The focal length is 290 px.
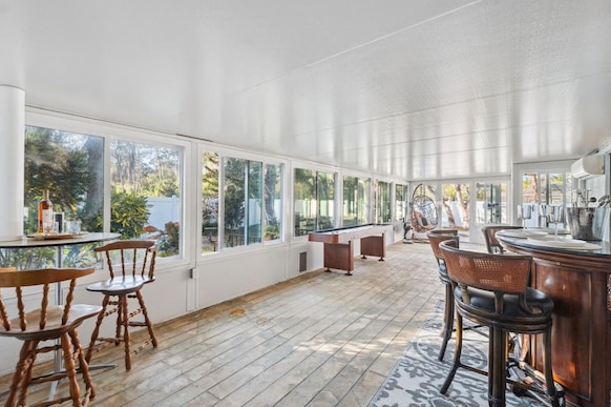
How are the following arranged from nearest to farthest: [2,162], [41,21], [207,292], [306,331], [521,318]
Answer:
[41,21] → [521,318] → [2,162] → [306,331] → [207,292]

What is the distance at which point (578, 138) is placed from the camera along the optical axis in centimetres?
377

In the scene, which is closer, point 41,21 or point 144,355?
point 41,21

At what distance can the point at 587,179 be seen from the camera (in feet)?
16.7

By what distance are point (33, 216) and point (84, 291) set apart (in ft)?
2.69

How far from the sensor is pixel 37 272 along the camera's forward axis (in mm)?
1557

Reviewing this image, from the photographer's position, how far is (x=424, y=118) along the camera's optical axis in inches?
109

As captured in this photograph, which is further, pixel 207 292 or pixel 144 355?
pixel 207 292

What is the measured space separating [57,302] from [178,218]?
5.38 ft

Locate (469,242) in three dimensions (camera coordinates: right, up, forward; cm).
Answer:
(539, -127, 962)

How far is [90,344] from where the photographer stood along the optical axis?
7.81 feet

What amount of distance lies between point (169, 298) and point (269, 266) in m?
1.76

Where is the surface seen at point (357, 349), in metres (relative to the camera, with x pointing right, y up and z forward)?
(0.49, -1.37, 2.77)

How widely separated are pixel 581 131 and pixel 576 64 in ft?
7.94

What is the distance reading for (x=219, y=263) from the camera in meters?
4.09

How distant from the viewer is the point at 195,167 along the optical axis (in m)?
3.82

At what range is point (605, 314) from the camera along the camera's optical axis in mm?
1718

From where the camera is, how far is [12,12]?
47.8 inches

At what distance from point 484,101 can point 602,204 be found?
3.54 feet

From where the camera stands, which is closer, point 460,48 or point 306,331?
point 460,48

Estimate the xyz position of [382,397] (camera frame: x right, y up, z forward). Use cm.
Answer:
(54, -136, 208)

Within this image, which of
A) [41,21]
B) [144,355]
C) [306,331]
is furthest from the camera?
[306,331]

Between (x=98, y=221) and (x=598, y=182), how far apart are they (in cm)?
705
